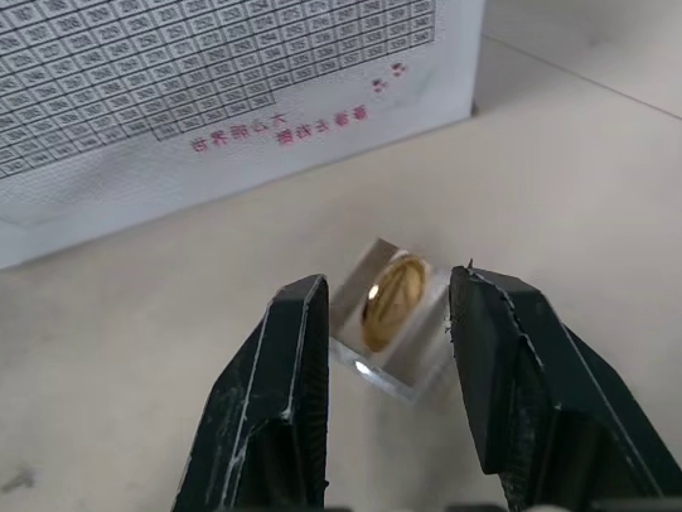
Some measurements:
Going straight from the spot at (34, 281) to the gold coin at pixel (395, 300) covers 11 centimetres.
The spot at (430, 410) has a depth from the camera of 12 centimetres.
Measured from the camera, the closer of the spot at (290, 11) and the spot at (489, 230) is the spot at (290, 11).
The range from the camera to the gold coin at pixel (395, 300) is 12 centimetres.
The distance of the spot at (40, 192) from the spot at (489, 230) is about 13 centimetres.
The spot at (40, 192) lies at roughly 14 centimetres from the camera.
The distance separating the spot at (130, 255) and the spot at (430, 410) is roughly 10 centimetres.
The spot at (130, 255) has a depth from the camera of 15 centimetres.
